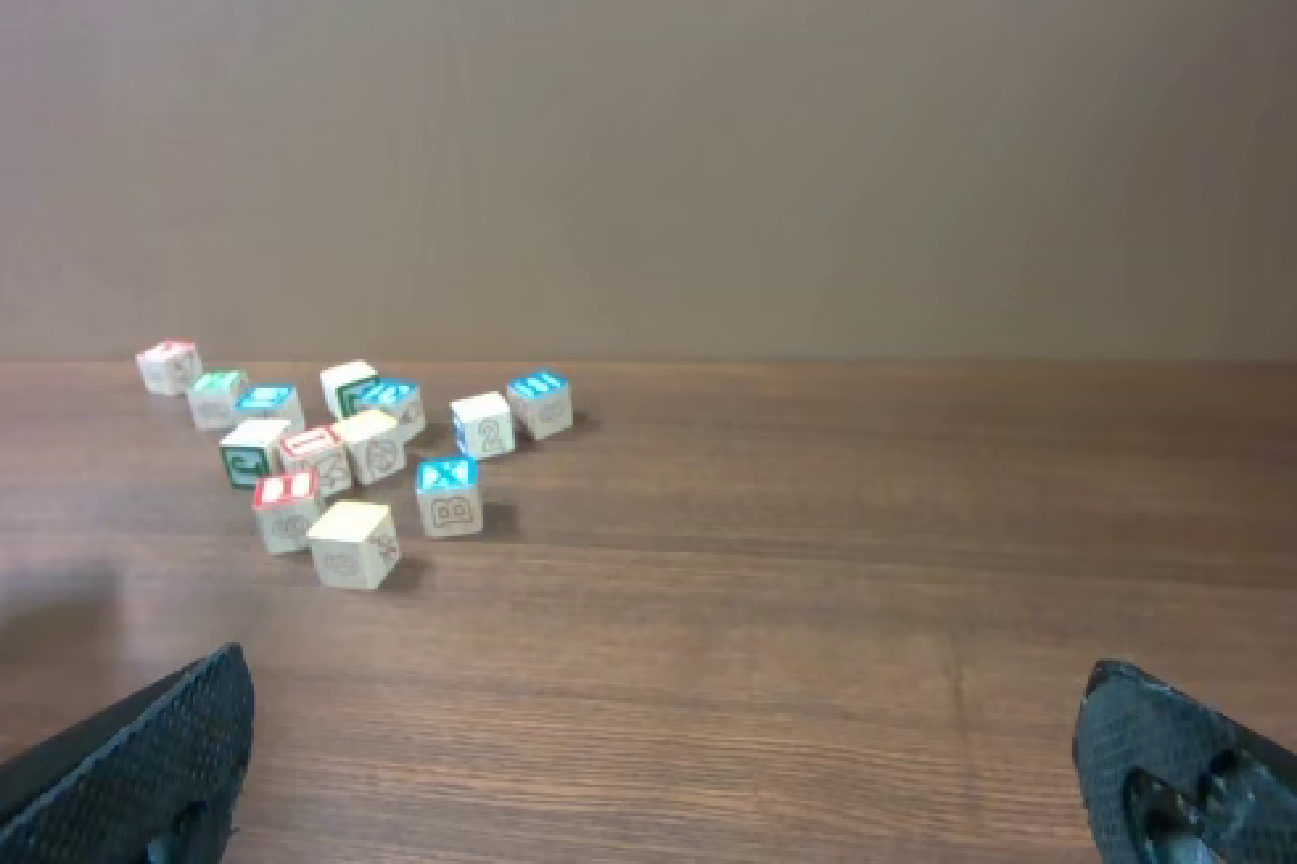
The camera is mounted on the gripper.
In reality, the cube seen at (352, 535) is 3.8 centimetres wide.
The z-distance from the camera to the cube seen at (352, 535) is 40.1 centimetres.
